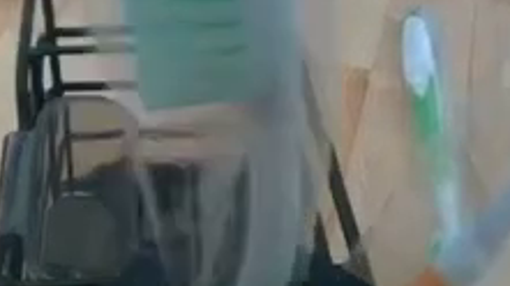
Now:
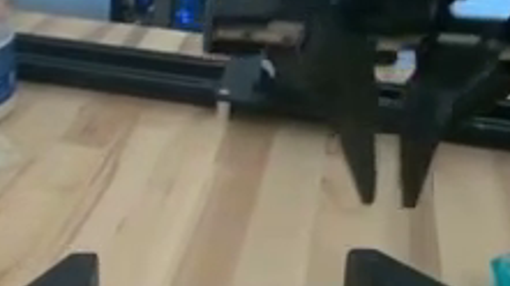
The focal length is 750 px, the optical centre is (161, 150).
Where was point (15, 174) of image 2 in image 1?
out of view
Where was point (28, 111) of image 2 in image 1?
out of view
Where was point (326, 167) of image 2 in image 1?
out of view
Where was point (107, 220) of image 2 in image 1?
out of view
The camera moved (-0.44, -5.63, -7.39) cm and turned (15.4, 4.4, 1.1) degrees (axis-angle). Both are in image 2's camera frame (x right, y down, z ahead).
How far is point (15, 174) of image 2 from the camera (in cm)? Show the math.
In image 1: out of view, so can't triangulate
Depth: about 58.3 cm
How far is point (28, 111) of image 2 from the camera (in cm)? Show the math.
In image 1: out of view, so can't triangulate
Depth: about 67.8 cm
